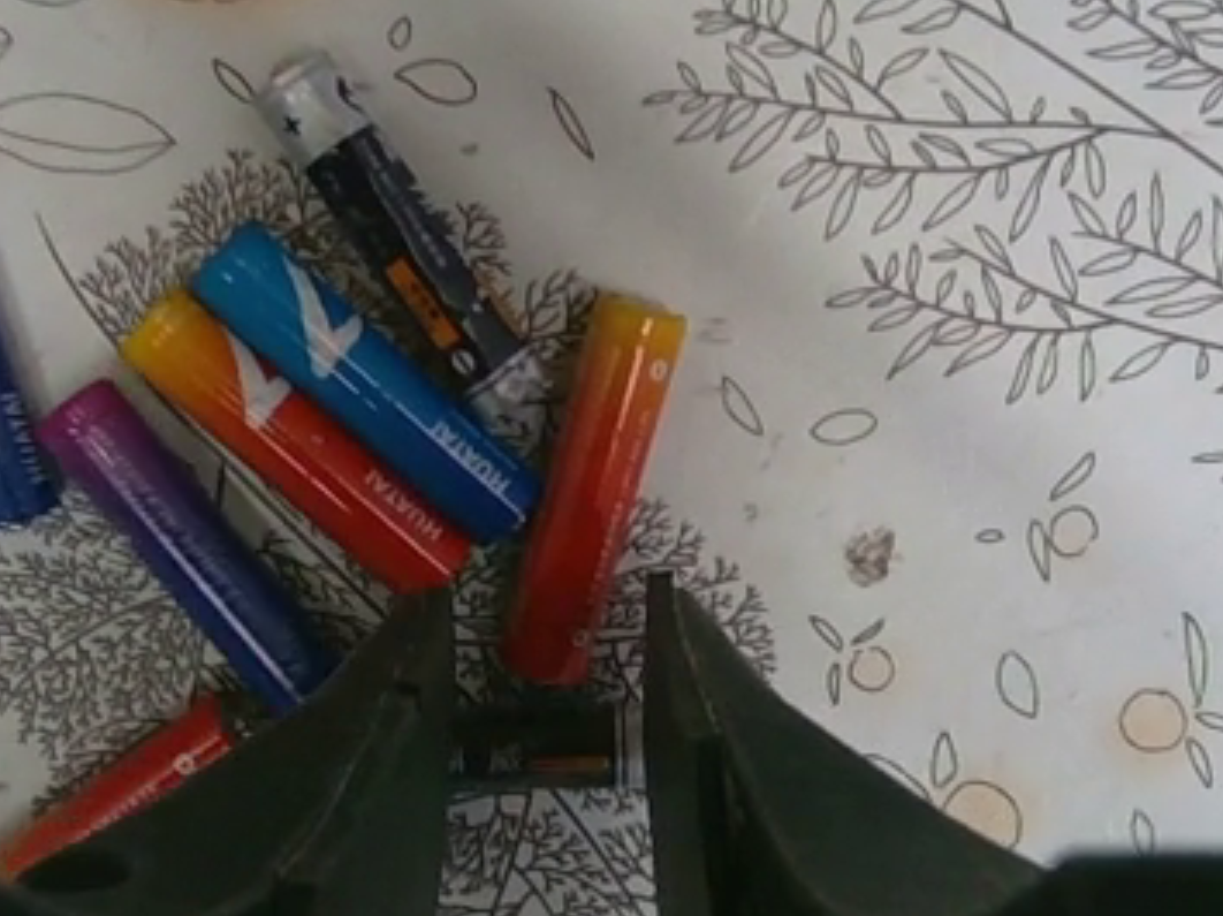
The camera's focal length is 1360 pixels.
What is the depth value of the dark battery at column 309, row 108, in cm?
It's roughly 13.9 centimetres from the lens.
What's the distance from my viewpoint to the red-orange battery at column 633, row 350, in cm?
About 14.4 centimetres from the camera.
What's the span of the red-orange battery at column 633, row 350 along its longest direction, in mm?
It's about 44 millimetres long.
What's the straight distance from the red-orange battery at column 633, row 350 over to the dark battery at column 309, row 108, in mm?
42 millimetres or so.
